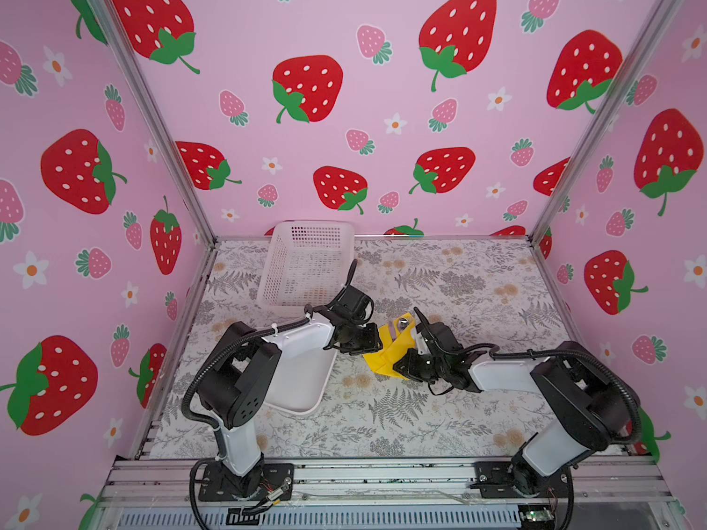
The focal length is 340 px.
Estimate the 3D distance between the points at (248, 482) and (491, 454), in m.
0.541
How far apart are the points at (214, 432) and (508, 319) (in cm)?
84.7
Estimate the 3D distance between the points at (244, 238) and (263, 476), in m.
0.805
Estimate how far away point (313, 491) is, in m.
0.745
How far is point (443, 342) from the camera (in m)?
0.741
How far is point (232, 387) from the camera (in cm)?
48.5
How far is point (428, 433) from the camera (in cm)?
82.3
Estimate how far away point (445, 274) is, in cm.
114.6
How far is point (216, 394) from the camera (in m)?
0.485
